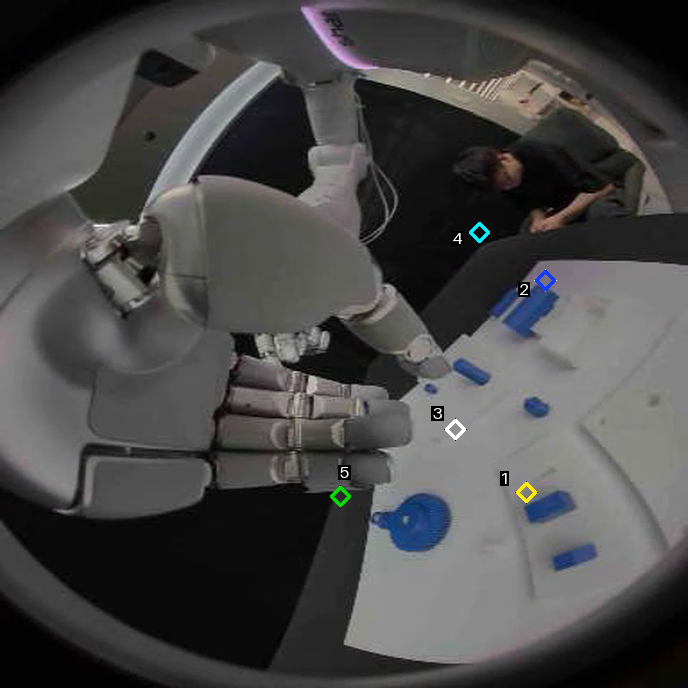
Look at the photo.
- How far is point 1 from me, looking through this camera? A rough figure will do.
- 93 mm
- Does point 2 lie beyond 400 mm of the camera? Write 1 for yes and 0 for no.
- 0
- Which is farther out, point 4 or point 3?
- point 4
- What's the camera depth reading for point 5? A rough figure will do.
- 309 mm
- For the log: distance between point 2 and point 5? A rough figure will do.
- 458 mm
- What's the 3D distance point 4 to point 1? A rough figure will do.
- 1101 mm
